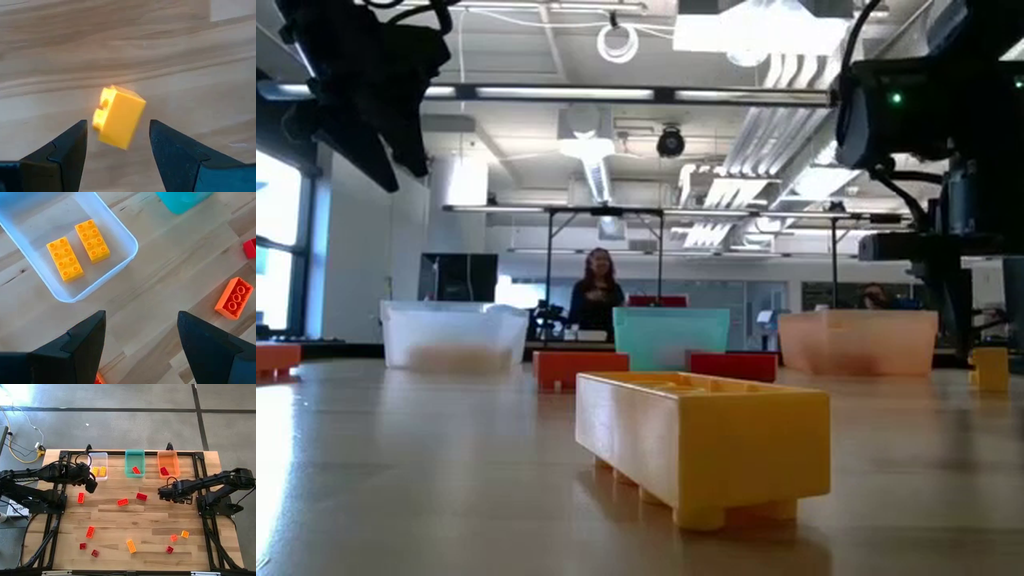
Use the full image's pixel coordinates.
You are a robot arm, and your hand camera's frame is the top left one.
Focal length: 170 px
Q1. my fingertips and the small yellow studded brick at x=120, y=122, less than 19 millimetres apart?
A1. yes

